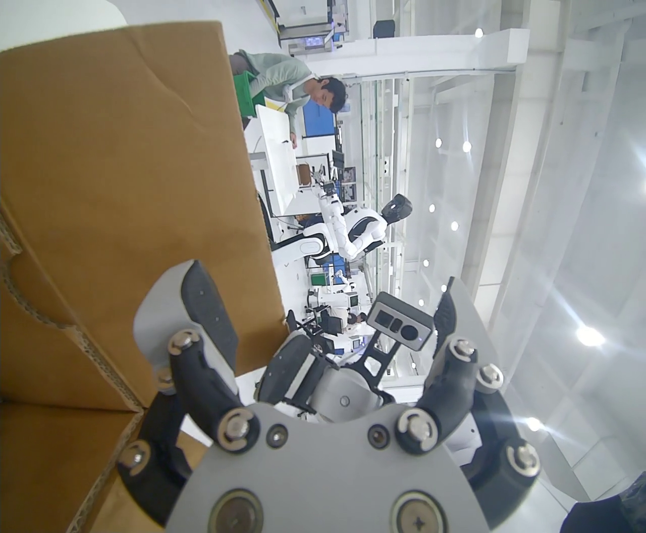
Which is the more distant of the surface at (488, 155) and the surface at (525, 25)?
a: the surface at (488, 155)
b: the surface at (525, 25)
a
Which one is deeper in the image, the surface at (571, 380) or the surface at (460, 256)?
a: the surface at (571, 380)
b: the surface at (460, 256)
b
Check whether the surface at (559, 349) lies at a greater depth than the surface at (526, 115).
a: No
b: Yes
a
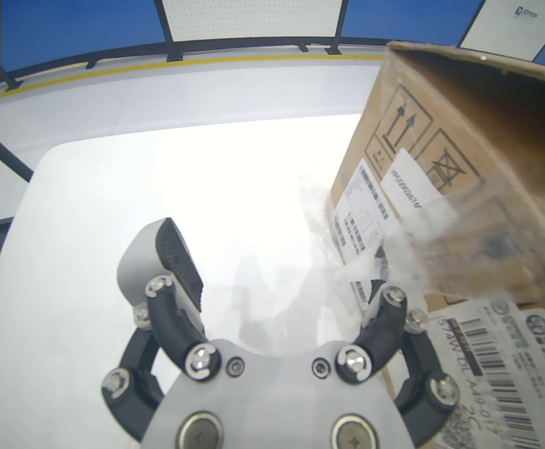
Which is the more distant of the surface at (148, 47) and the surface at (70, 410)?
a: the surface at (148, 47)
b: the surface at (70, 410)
a
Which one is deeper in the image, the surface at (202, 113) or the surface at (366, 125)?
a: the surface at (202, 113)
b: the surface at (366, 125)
a
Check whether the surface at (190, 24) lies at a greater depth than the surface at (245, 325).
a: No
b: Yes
b
